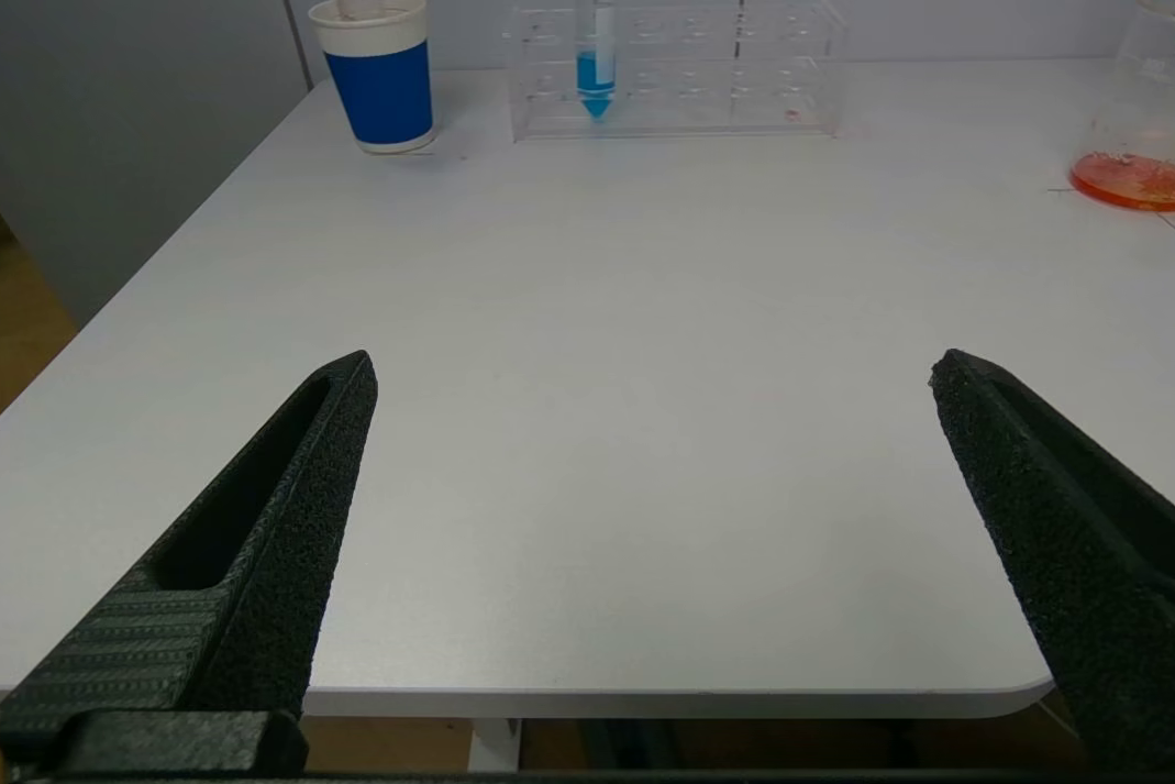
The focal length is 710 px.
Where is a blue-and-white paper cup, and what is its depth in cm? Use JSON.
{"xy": [375, 47], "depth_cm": 46.7}
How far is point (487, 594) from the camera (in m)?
0.238
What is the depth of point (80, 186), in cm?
80.2
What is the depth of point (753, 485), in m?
0.269
